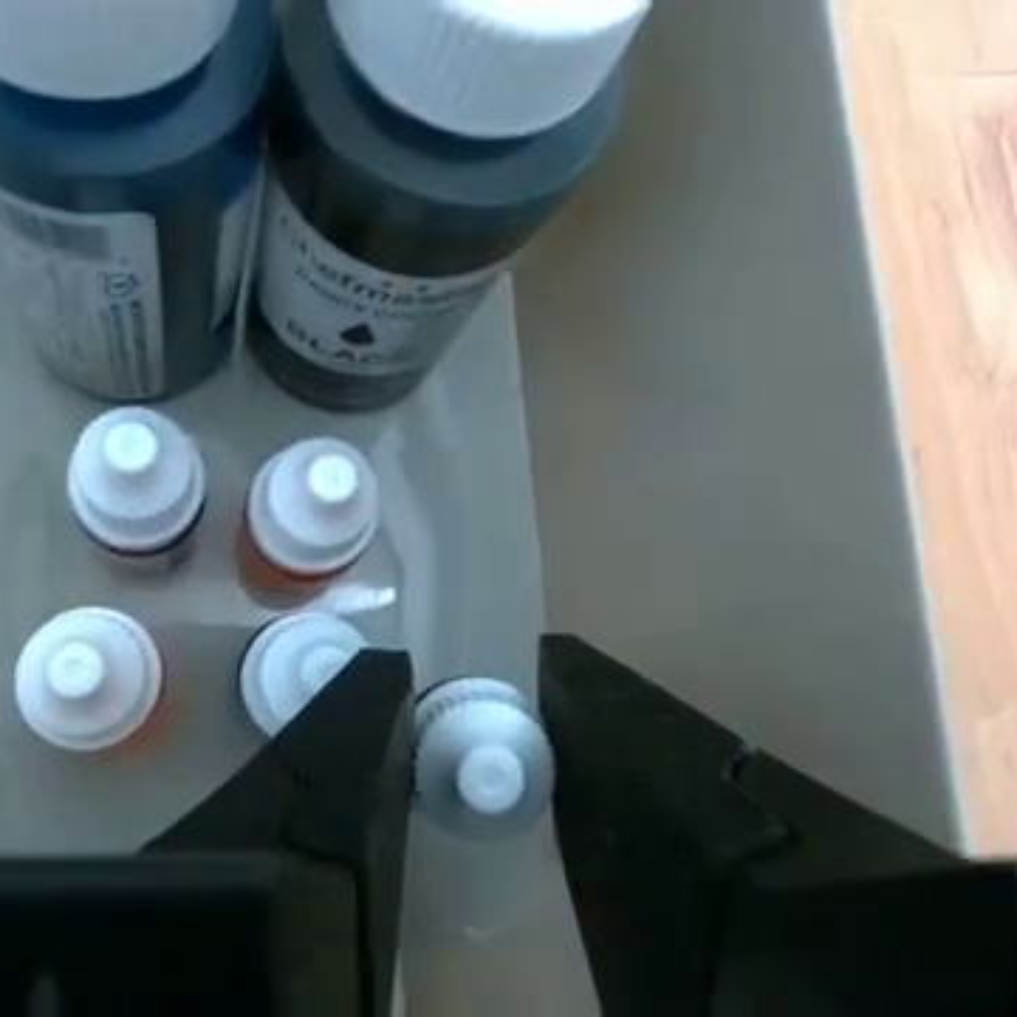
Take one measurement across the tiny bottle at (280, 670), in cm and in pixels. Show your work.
Physical size ≈ 1.6 cm
Endpoints: (247, 704), (335, 616)
Apparent size = sqrt((335 - 247)^2 + (704 - 616)^2) = 124 px
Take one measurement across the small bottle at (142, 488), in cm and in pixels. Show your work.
Physical size ≈ 1.7 cm
Endpoints: (69, 488), (204, 488)
Apparent size = 204 - 69 = 135 px
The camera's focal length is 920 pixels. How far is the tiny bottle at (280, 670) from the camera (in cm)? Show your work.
Depth = focal length * physical size / apparent size = 920 * 1.6 / 124 = 11.9 cm
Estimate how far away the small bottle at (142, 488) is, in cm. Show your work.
Depth = focal length * physical size / apparent size = 920 * 1.7 / 135 = 11.6 cm
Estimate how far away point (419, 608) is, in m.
0.16
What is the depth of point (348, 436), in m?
0.16
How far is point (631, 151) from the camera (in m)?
0.13
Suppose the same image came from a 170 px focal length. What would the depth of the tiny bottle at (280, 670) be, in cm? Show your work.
Depth = focal length * physical size / apparent size = 170 * 1.6 / 124 = 2.2 cm
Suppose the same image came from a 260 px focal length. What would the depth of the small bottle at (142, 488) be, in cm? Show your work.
Depth = focal length * physical size / apparent size = 260 * 1.7 / 135 = 3.3 cm
